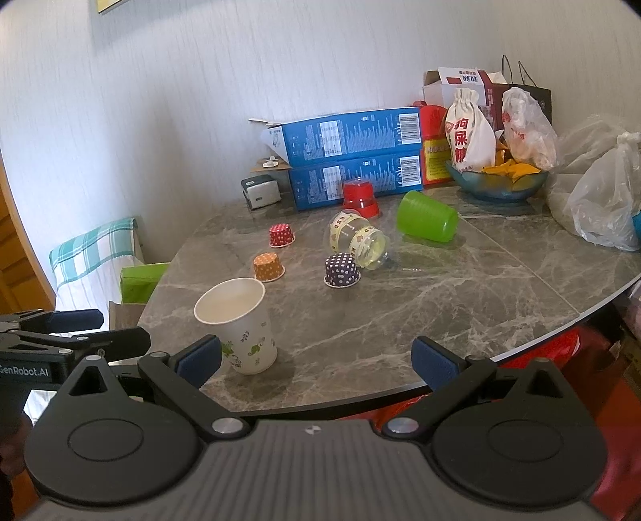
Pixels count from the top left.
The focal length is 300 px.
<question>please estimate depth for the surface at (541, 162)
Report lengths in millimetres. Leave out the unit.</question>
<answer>441</answer>
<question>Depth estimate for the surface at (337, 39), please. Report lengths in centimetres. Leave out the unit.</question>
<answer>70.5</answer>
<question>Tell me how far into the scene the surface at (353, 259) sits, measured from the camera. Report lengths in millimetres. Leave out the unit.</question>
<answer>400</answer>
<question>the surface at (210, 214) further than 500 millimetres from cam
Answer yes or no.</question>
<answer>yes</answer>
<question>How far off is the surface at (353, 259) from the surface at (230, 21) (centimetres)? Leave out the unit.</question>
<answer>82.6</answer>
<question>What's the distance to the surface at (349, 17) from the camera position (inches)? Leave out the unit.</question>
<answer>26.3</answer>
